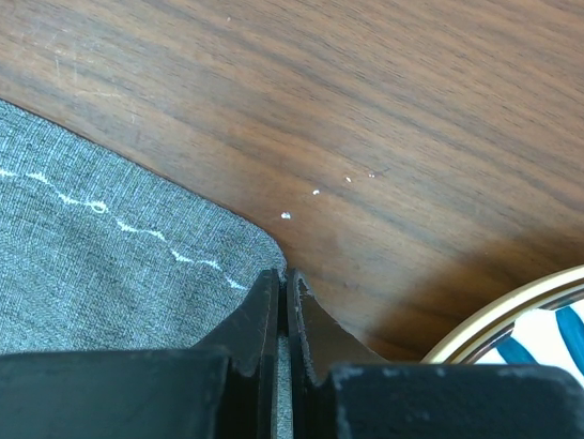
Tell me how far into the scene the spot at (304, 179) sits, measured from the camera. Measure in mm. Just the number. 157
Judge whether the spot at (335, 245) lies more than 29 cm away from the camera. no
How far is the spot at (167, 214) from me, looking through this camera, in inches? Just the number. 6.2
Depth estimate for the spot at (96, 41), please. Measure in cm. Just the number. 14.7
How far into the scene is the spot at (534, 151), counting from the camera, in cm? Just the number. 15.8
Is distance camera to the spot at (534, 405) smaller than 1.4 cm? no
